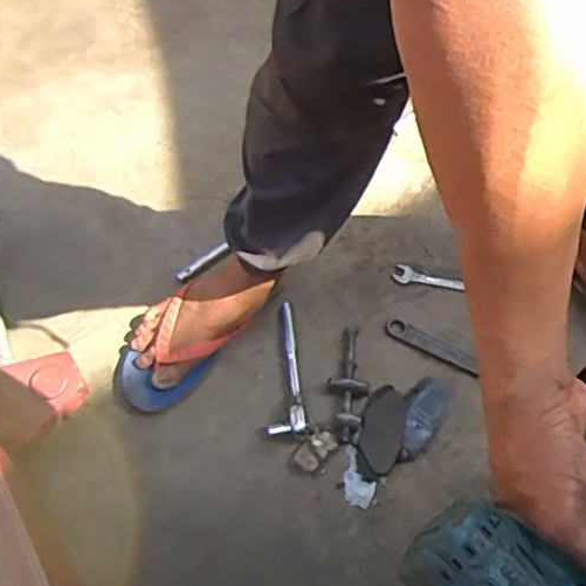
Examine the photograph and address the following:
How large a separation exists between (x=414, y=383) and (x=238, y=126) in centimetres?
51.5

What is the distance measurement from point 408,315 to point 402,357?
7.2 centimetres

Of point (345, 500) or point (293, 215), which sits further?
point (345, 500)

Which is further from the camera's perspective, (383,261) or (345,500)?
(383,261)

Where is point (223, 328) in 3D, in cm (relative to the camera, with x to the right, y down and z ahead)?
(-8.8, 4.4, 86.2)

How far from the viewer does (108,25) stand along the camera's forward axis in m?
1.16

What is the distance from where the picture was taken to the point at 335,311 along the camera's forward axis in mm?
952

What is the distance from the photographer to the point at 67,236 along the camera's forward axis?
96.0cm

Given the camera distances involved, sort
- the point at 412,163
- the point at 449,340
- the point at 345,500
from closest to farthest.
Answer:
the point at 345,500, the point at 449,340, the point at 412,163

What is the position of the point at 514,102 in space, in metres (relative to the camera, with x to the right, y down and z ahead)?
(0.097, -0.084, 0.297)

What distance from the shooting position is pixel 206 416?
870 mm

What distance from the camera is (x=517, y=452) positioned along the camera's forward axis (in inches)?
14.78

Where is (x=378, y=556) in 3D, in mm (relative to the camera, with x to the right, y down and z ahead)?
(96, 298, 804)

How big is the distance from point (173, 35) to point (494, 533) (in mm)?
1041

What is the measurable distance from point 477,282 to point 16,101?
944 millimetres

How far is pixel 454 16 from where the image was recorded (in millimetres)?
286

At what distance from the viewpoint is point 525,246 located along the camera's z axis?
338mm

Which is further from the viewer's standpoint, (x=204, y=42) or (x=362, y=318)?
(x=204, y=42)

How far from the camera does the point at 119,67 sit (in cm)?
112.3

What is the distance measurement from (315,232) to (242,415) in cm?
25.9

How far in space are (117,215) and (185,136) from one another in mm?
187

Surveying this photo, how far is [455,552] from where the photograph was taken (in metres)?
0.35

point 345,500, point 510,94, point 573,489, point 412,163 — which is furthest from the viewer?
point 412,163
